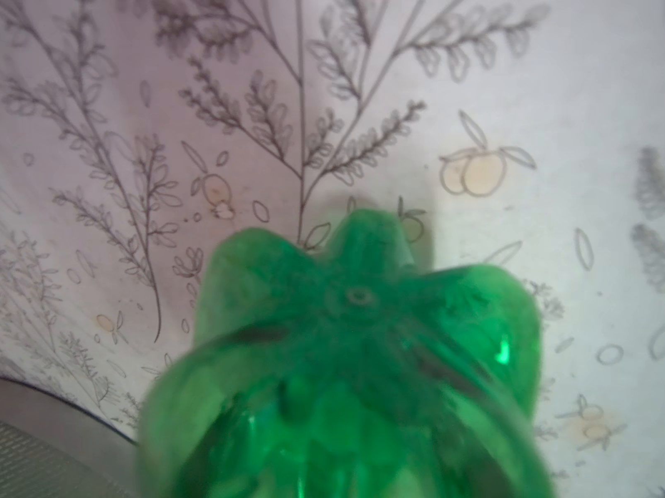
Operator: Can you tell if point x=156, y=175 is more than 20 cm away from the camera? (Y/N)
Robot: N
Operator: Can you tell if point x=214, y=448 is more than 4 cm away from the camera? (Y/N)
Robot: Y
Operator: Can you tell if point x=511, y=272 is more than 10 cm away from the camera? (Y/N)
Robot: N
